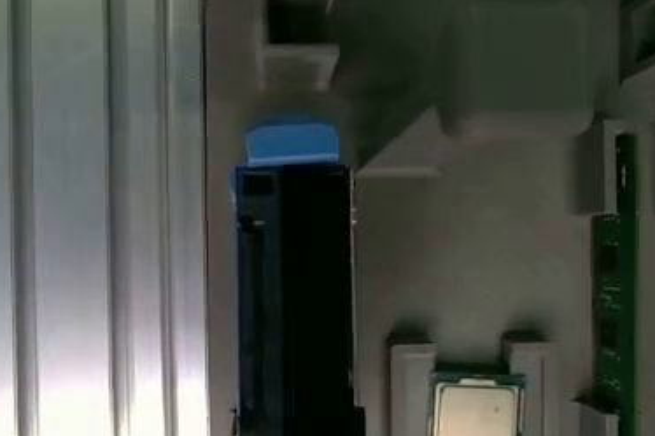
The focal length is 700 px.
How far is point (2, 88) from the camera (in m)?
0.29
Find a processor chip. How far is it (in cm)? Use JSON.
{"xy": [475, 410], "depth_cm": 26.8}
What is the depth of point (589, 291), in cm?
28.1
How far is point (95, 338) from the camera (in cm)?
28.9
